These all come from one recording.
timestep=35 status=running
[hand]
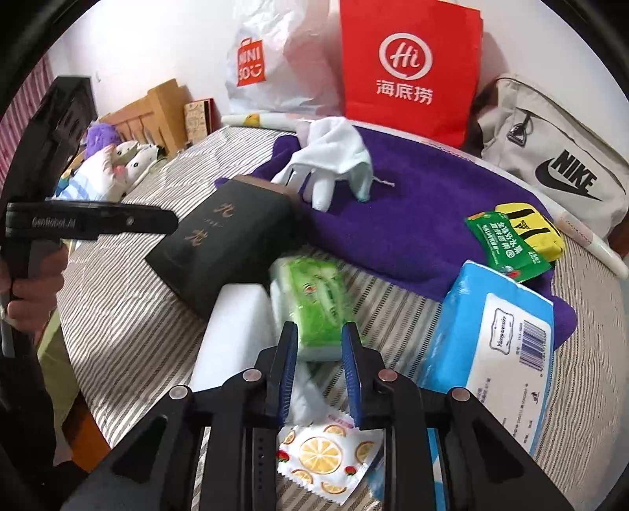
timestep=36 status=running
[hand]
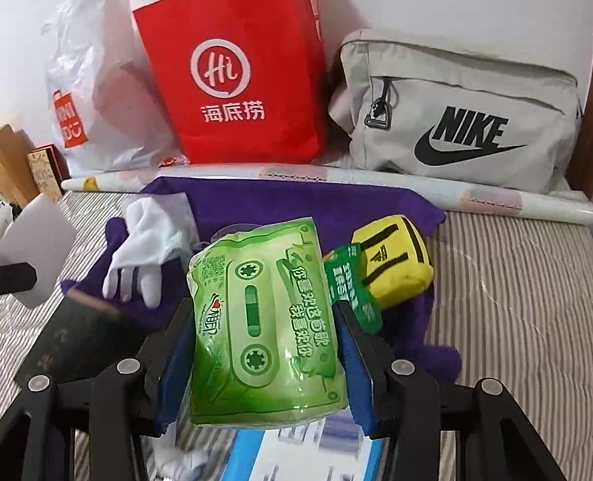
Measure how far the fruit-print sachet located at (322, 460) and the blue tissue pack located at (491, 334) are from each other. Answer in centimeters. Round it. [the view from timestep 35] roughly 13 cm
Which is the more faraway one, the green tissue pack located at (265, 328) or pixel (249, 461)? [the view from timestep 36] pixel (249, 461)
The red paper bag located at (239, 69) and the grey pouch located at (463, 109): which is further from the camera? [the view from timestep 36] the red paper bag
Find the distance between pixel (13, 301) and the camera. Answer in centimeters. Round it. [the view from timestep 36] roughly 32 cm
